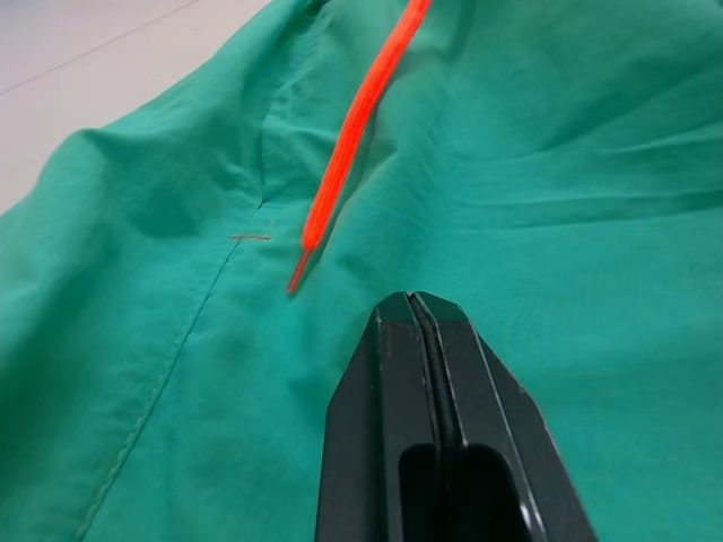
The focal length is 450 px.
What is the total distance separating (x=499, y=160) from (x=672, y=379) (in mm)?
69

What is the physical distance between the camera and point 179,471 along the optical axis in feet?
0.261

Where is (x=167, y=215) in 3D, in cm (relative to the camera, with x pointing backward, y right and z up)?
(-11.1, -4.8, 1.4)

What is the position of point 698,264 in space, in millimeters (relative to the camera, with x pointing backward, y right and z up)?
(-94, 72, 1)

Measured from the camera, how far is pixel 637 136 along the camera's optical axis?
112 millimetres

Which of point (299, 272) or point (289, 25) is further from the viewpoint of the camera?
point (289, 25)

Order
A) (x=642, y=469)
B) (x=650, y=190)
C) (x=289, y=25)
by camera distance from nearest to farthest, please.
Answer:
(x=642, y=469), (x=650, y=190), (x=289, y=25)

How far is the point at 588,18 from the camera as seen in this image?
0.119m

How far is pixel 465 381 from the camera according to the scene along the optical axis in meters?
0.064

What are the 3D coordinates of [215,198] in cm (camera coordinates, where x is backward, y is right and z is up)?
(-12.3, -4.0, 2.0)

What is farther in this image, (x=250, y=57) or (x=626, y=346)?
(x=250, y=57)

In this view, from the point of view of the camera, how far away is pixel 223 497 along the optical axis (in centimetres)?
7.8

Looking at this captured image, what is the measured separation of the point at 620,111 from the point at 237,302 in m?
0.109

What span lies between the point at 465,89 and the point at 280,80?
0.061 m

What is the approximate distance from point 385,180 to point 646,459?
8.0 cm

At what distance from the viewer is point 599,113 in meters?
0.117

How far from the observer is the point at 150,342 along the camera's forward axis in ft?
0.308

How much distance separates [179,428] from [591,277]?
0.303ft

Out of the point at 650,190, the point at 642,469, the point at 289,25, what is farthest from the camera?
the point at 289,25

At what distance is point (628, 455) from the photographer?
3.09 inches

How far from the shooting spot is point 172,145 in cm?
11.6
